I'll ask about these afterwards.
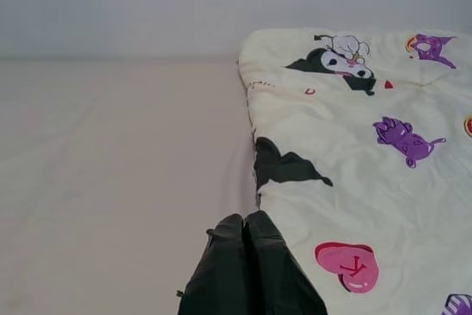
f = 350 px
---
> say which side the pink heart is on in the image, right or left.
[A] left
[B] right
B
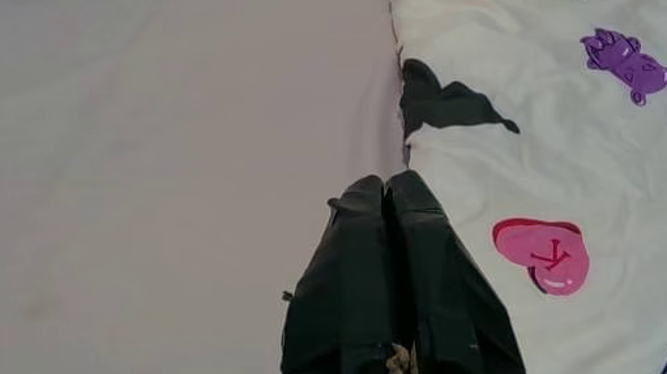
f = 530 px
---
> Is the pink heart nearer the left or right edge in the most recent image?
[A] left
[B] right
B
